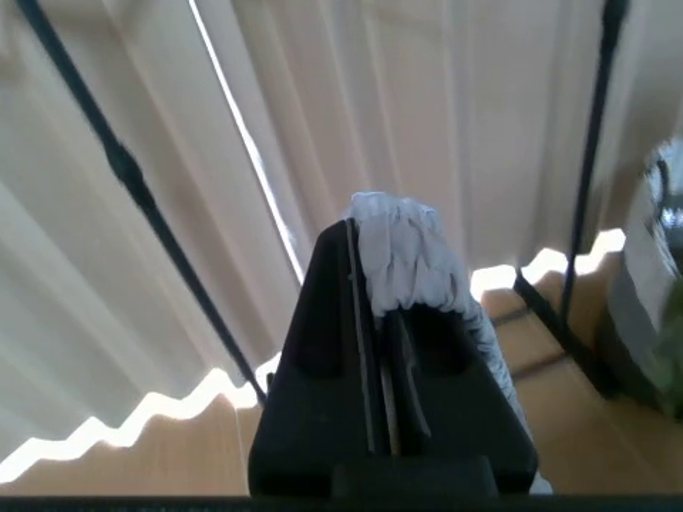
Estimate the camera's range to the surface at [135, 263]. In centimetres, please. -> Somewhere near 94.3 cm.
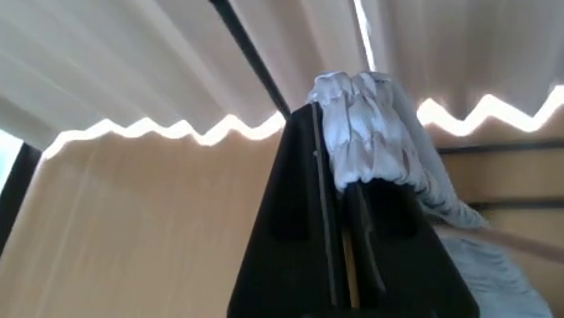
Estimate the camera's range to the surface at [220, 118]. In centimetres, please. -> Somewhere near 136.8 cm.
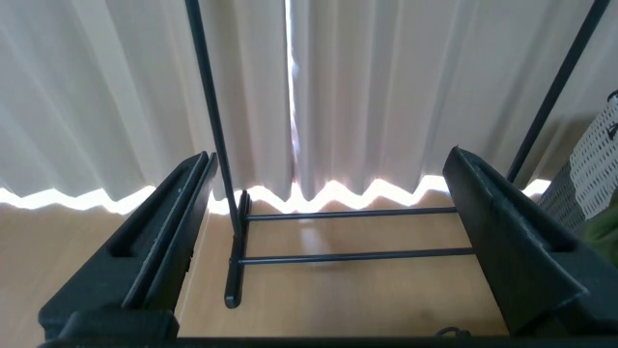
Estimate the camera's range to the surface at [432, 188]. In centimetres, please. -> Somewhere near 109.1 cm.
